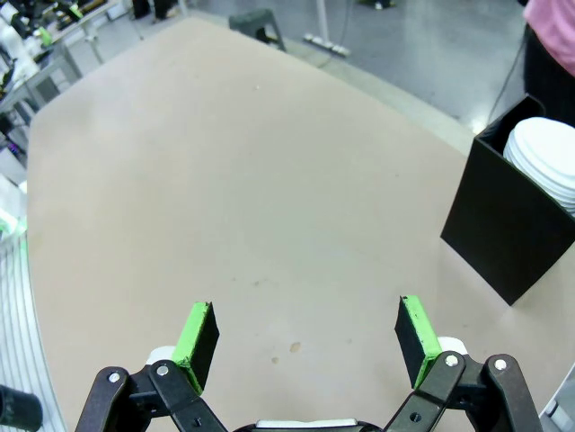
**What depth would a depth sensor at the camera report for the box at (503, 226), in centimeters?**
around 22.8 centimeters

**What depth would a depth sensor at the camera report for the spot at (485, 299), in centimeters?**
around 27.7 centimeters

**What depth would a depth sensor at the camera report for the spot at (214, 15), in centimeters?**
around 321.4 centimeters

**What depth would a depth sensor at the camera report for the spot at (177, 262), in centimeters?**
around 36.5 centimeters

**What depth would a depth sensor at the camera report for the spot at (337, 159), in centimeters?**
around 41.1 centimeters

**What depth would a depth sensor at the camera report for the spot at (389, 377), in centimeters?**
around 25.8 centimeters

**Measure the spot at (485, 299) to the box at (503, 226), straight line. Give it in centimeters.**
around 8.9 centimeters

